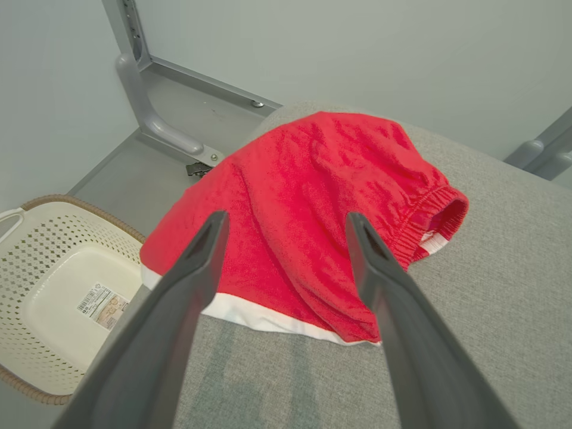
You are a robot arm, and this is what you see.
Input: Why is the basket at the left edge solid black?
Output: It isn't black; the basket is cream-coloured with a tan rim.
Input: Of the surface at [246, 103] and the red garment @ [314, 226], which sits deeper in the scene? Tell me briefly.
Output: That's the surface at [246, 103].
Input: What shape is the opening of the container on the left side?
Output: It is rounded, roughly an oval.
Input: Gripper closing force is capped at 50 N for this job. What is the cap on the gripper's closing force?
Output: 50 N
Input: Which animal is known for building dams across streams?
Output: The beaver
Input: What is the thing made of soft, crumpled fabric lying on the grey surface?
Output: It is a piece of cloth that looks like a red garment with a white edge.
